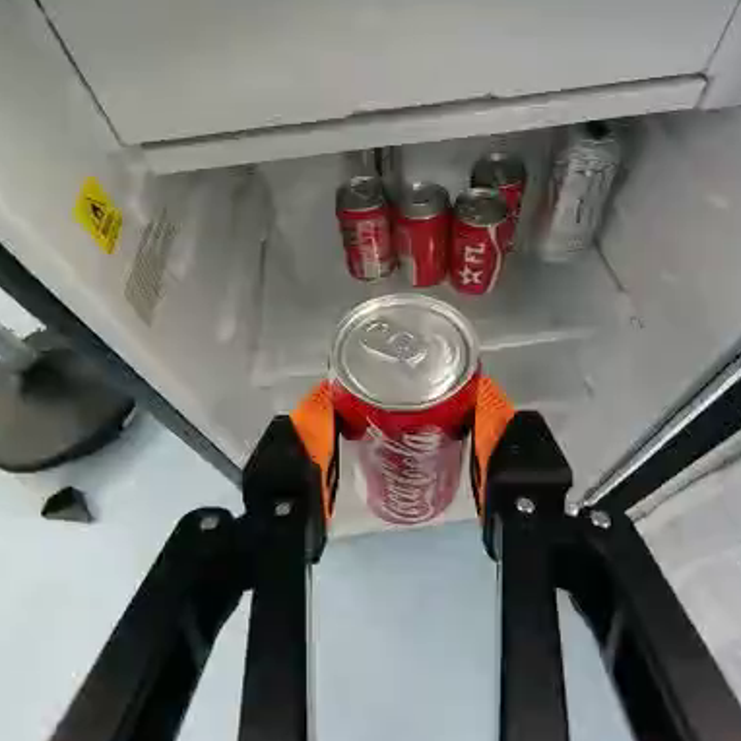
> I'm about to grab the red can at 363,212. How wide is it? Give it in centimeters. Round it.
About 5 centimeters across.
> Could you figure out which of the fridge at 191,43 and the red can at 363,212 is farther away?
The red can is further away.
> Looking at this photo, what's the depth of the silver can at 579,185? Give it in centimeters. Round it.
Roughly 43 centimeters.
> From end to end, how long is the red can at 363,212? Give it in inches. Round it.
I make the red can at 363,212 about 4 inches.
